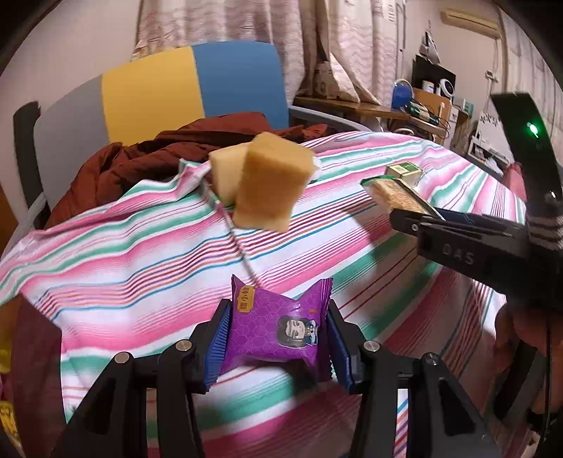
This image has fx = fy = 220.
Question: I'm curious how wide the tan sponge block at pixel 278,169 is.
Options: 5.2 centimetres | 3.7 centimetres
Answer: 5.2 centimetres

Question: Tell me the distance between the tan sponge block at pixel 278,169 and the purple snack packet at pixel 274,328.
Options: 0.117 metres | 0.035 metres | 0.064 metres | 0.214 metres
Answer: 0.117 metres

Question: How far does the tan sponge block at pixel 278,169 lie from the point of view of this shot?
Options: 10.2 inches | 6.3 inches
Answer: 6.3 inches

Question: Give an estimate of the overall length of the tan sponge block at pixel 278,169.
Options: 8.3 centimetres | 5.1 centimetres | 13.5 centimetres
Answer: 8.3 centimetres

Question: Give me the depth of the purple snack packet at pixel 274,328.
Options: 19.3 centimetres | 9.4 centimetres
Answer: 9.4 centimetres

